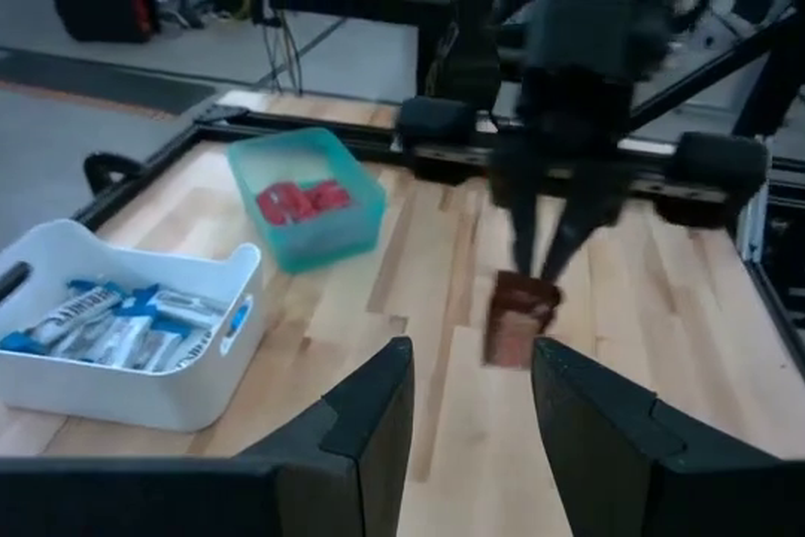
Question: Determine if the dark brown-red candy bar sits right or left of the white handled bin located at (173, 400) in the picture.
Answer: Right

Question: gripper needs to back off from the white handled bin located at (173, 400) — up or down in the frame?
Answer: Up

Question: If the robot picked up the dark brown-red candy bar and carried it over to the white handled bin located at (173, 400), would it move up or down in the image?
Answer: Down

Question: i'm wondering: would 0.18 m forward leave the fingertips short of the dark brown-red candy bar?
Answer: No

